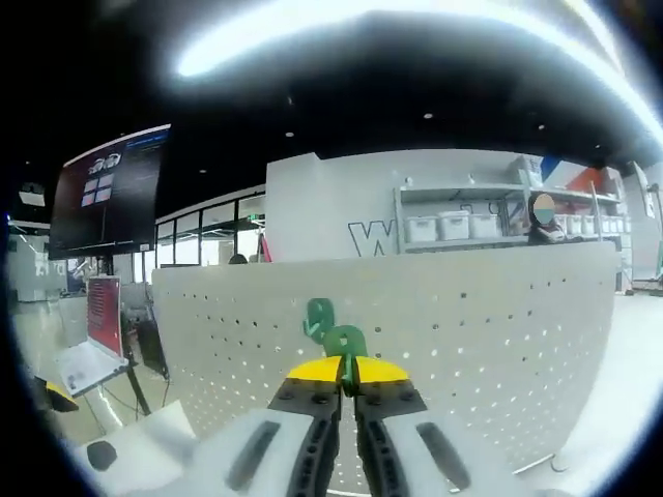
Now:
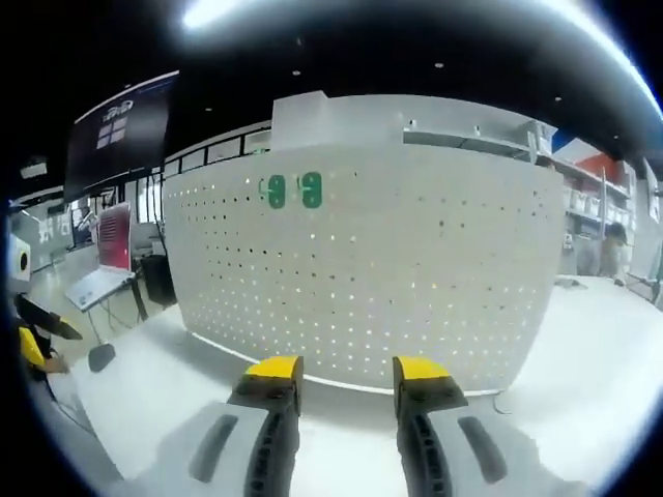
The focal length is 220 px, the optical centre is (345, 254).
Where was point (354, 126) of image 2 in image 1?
[349, 189]
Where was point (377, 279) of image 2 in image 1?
[458, 411]
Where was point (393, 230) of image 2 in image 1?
[481, 360]
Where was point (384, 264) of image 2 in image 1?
[468, 396]
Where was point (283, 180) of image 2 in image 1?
[330, 309]
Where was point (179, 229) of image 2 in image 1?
[177, 339]
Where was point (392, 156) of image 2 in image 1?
[484, 271]
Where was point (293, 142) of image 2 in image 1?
[289, 208]
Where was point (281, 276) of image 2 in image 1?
hidden
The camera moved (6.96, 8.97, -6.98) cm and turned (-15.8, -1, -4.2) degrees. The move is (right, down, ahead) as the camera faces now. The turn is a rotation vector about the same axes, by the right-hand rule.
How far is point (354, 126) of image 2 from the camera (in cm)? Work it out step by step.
Same point in image 1: (349, 189)
Lens distortion: too large to triangulate
Depth ~ 249.3 cm
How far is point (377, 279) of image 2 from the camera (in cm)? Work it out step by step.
Same point in image 1: (458, 411)
Lens distortion: too large to triangulate
Depth ~ 26.8 cm
